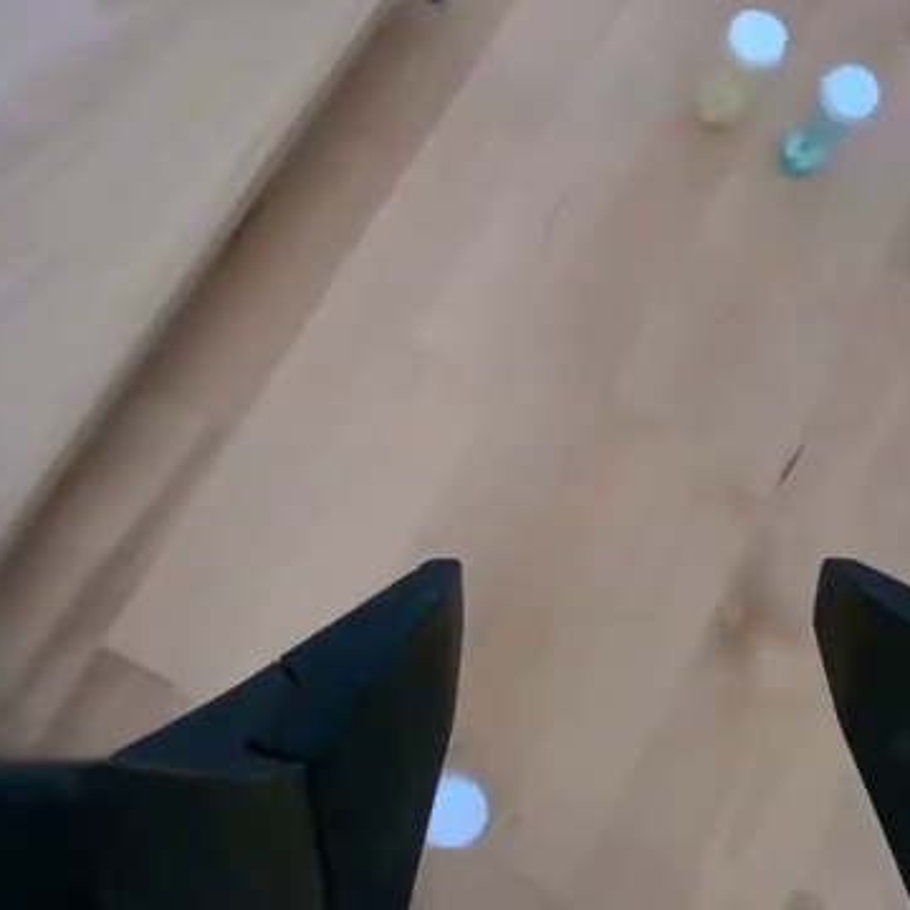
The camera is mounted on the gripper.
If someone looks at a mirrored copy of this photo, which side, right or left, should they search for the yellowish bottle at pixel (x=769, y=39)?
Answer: left
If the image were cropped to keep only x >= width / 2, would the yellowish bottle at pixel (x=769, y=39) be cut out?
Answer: no
